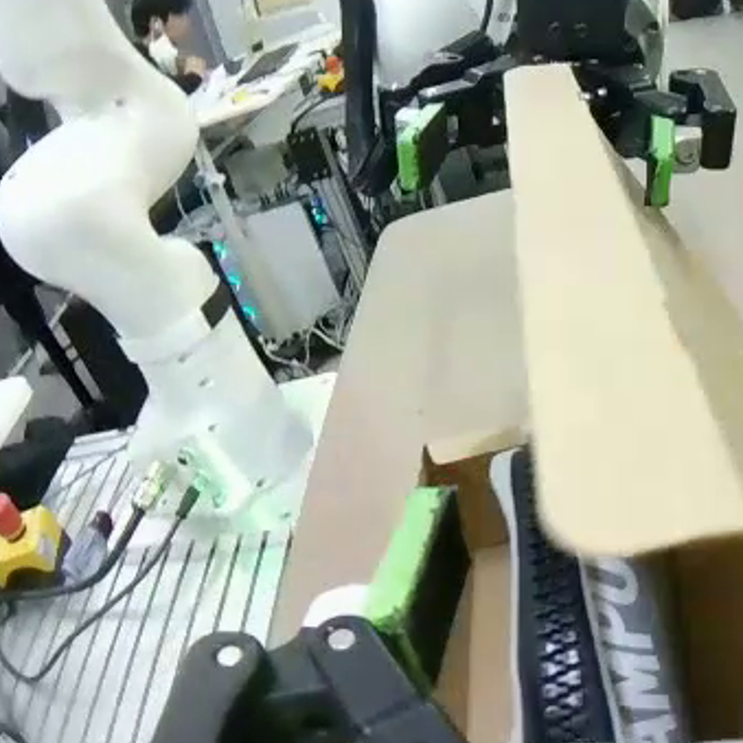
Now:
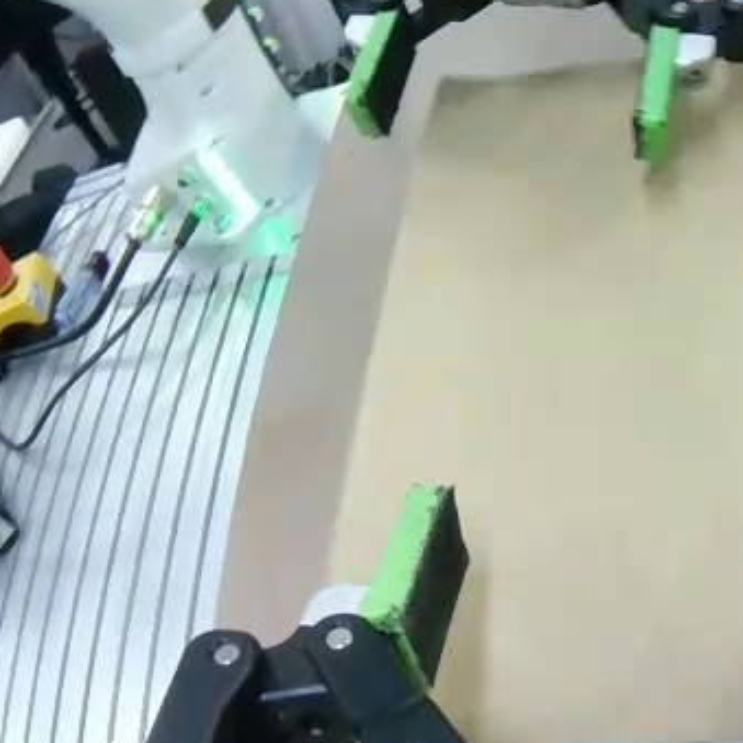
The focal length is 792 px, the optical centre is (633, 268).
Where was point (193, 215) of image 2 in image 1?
[193, 490]
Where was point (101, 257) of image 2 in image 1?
[105, 517]
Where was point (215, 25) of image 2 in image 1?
[212, 323]
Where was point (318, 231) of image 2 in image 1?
[312, 515]
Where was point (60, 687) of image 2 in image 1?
out of view
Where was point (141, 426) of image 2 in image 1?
[148, 673]
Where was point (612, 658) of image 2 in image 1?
out of view
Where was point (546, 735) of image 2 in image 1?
out of view
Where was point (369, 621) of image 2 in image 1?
on the gripper
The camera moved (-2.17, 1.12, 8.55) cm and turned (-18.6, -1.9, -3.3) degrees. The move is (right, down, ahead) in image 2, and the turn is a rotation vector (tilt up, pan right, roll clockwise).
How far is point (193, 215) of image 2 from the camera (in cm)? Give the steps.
Match in image 1: (193, 490)
Lens distortion: too large to triangulate
Estimated depth ≈ 61.2 cm
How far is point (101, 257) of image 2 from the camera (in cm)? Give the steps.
Match in image 1: (105, 517)
Lens distortion: too large to triangulate
Estimated depth ≈ 65.0 cm
